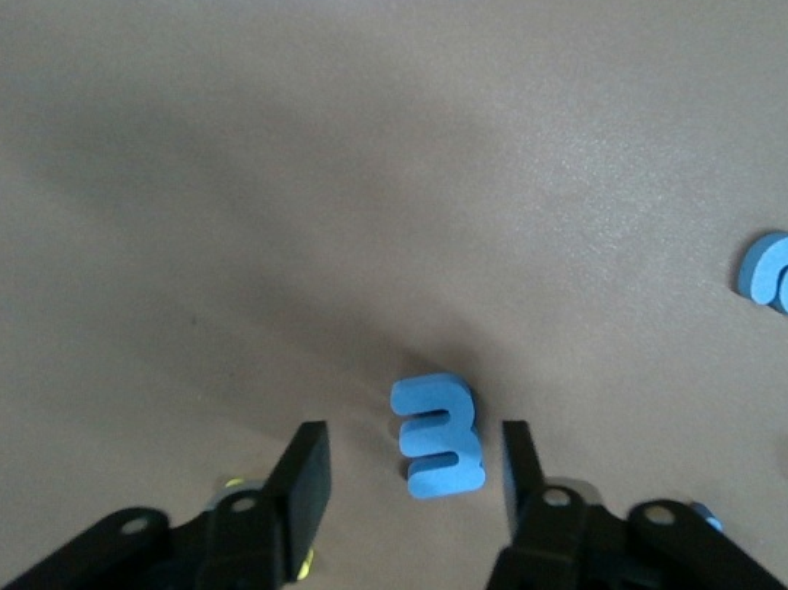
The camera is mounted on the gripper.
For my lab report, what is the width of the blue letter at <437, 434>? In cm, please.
About 2.3 cm across.
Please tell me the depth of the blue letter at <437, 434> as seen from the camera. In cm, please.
It's about 16.7 cm away.
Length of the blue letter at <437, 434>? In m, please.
Maybe 0.037 m.
